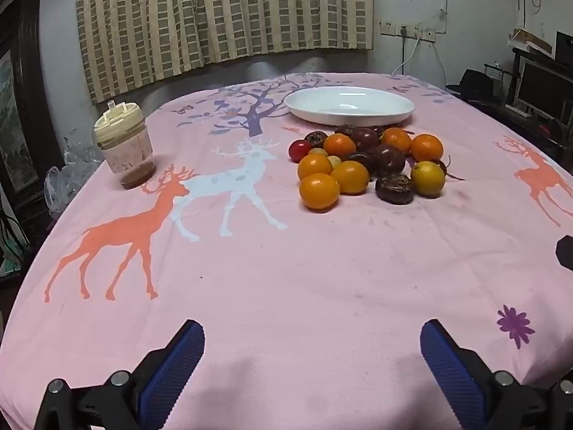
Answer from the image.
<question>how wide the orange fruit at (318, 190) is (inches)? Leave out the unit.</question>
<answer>1.5</answer>
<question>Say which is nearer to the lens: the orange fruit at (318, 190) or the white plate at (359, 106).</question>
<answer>orange fruit</answer>
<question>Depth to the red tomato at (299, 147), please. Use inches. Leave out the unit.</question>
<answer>12.7</answer>
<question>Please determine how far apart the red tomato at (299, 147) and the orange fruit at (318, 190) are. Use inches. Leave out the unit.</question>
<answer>4.3</answer>
